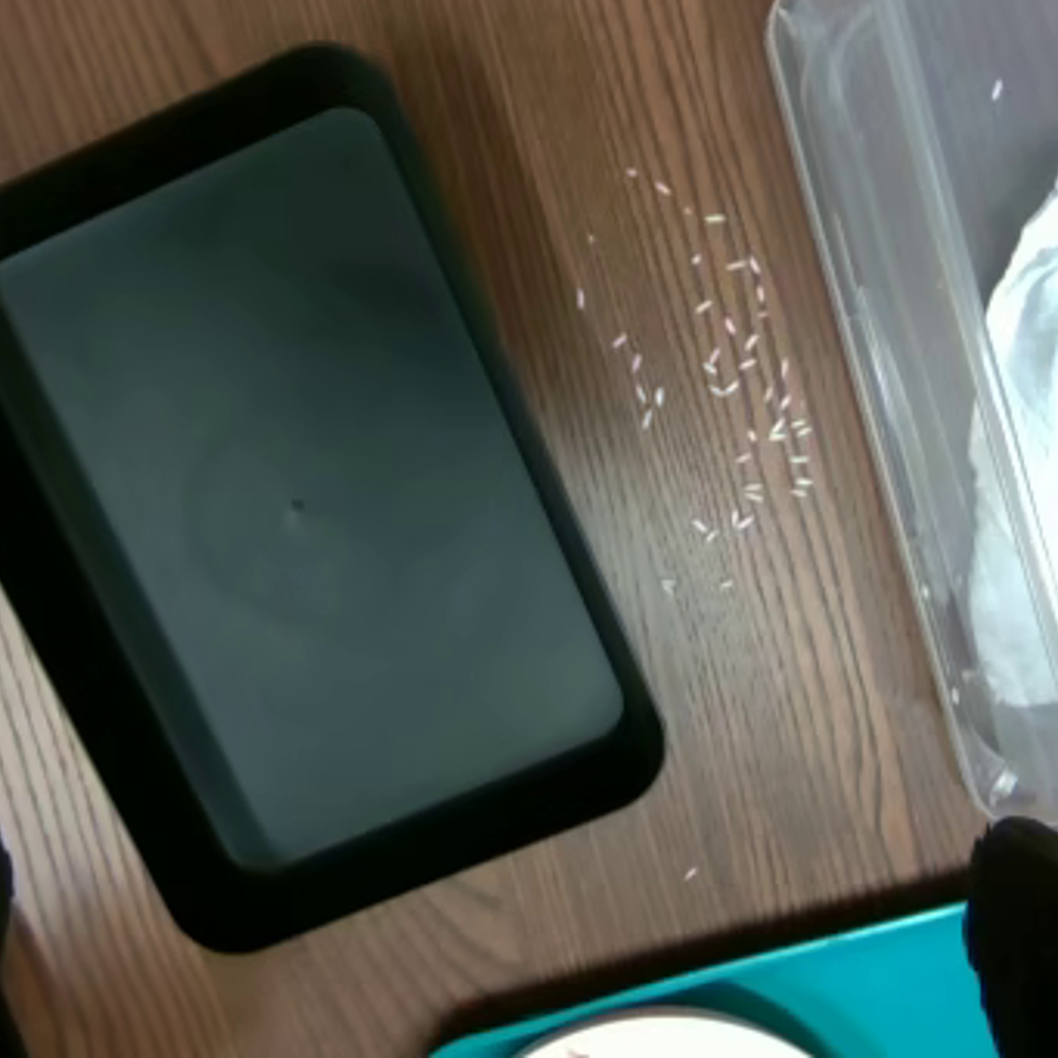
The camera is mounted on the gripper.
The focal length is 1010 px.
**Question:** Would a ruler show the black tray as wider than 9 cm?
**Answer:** yes

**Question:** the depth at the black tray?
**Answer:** 36.4 cm

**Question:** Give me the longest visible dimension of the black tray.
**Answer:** 28.6 cm

